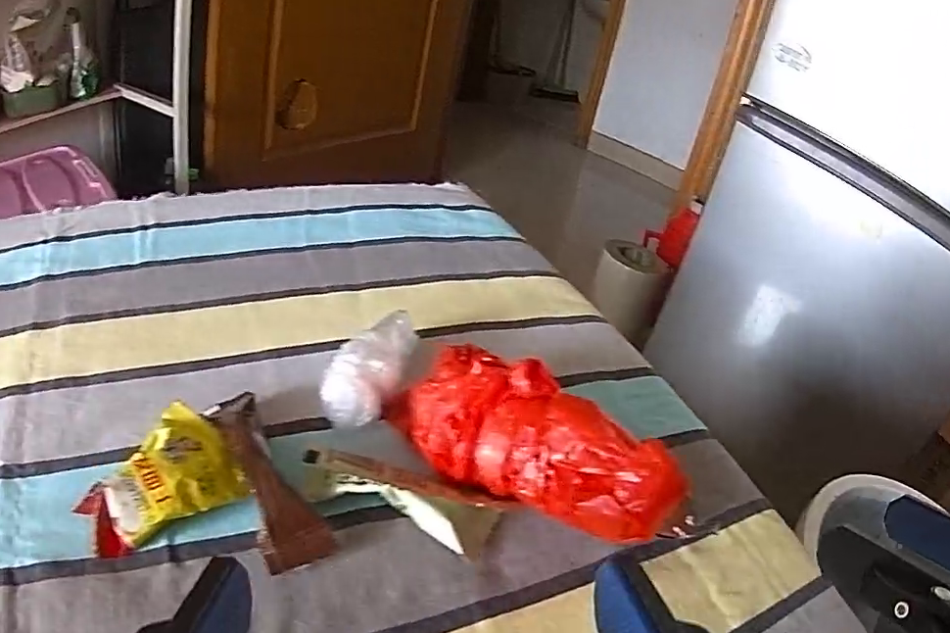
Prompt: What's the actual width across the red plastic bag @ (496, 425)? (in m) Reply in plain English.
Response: A gripper closing on the red plastic bag @ (496, 425) needs an opening of about 0.041 m.

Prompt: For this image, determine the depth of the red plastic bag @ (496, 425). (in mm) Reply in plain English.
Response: From the lens, the red plastic bag @ (496, 425) is about 212 mm away.

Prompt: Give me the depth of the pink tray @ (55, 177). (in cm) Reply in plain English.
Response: The range from the camera to the pink tray @ (55, 177) is 82.6 cm.

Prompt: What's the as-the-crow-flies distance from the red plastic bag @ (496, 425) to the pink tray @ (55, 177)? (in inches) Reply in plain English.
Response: distance from the red plastic bag @ (496, 425) to the pink tray @ (55, 177) is roughly 38.2 in

